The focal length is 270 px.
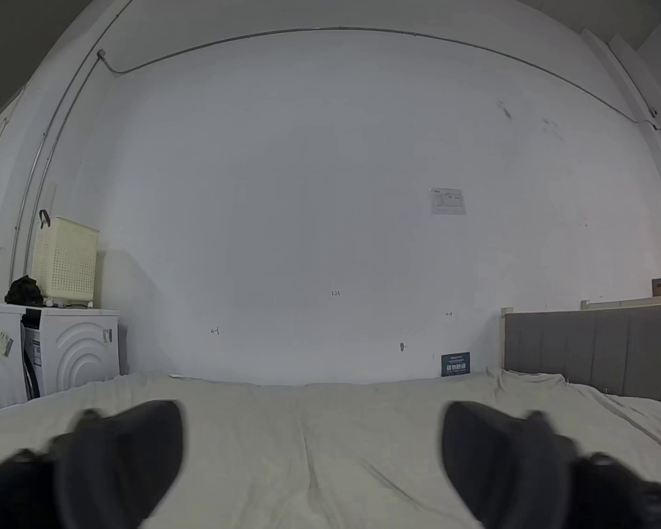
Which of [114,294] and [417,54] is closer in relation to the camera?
[114,294]

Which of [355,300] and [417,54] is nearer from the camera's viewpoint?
[355,300]

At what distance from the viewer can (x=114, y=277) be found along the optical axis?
52.74 inches

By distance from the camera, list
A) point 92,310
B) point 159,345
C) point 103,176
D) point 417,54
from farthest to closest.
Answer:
point 417,54, point 103,176, point 159,345, point 92,310

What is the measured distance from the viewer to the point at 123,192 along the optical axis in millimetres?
1444

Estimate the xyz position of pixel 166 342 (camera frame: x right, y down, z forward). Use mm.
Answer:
(-919, 434, 1276)

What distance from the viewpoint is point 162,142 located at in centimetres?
150.9

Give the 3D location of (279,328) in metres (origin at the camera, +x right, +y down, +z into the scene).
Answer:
(-0.254, 0.323, 1.304)

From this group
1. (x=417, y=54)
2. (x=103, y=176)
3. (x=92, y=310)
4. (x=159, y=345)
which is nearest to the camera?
(x=92, y=310)

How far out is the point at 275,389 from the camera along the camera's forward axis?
108.3cm

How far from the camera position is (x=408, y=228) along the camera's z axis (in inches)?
55.54

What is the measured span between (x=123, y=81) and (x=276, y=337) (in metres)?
2.81

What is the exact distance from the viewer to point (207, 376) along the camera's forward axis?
1.25m

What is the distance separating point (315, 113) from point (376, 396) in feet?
5.28

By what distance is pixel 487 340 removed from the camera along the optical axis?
1.30 metres

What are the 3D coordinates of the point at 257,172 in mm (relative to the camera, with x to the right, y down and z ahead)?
(-417, -538, 1458)

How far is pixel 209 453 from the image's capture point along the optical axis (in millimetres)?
485

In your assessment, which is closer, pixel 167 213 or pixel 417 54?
pixel 167 213

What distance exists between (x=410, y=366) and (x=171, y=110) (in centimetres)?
233.3

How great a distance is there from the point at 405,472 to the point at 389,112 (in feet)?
5.95

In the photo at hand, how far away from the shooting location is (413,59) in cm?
167.1

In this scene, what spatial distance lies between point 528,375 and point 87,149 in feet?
11.02

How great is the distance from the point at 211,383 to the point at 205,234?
803mm
